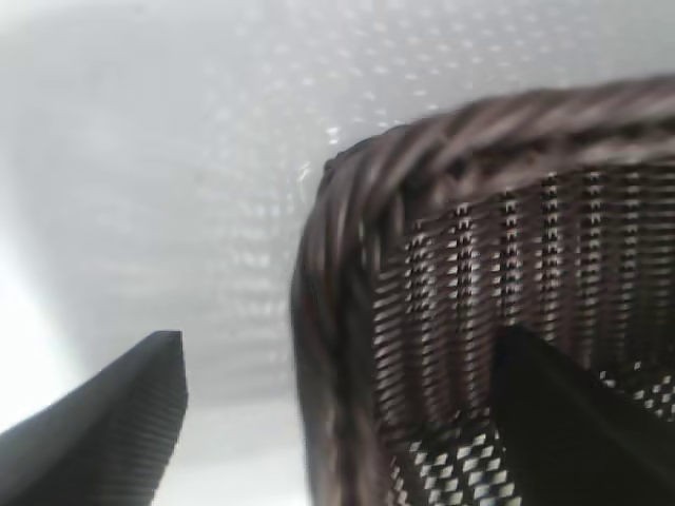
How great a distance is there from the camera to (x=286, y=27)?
0.186m

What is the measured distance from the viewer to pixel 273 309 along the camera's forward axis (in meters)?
0.219

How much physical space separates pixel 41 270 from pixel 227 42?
100 mm

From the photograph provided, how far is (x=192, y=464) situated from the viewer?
0.231 meters

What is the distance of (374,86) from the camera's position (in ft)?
0.658

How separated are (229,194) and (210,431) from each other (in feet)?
0.337

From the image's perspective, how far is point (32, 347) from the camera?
193mm

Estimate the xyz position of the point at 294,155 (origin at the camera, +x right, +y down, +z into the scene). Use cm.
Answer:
(-1.8, -3.1, 20.1)

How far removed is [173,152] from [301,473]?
0.518 ft

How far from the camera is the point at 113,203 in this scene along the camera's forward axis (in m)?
0.188

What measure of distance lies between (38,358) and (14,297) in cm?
2.4

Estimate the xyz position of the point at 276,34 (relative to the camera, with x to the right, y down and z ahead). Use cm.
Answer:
(-2.3, -7.0, 18.6)

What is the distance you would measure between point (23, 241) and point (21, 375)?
4.9 centimetres

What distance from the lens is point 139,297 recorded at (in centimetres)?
20.1

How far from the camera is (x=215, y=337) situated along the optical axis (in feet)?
0.707

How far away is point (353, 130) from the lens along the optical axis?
0.669ft

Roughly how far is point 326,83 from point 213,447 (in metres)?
0.156

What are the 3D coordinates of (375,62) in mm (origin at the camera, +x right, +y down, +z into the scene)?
(12, -64, 198)
